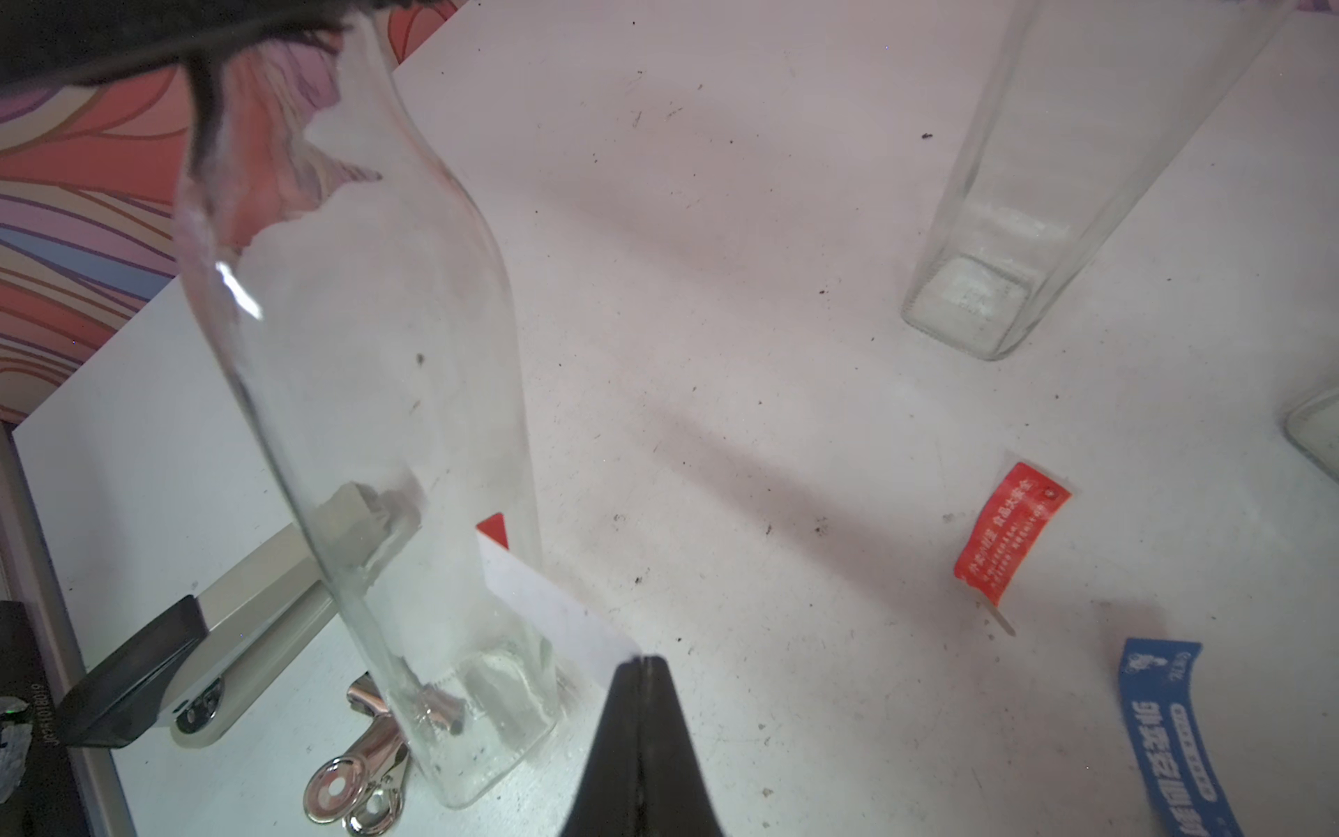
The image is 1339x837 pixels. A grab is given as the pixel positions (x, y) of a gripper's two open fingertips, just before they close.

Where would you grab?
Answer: [[949, 625], [1041, 462]]

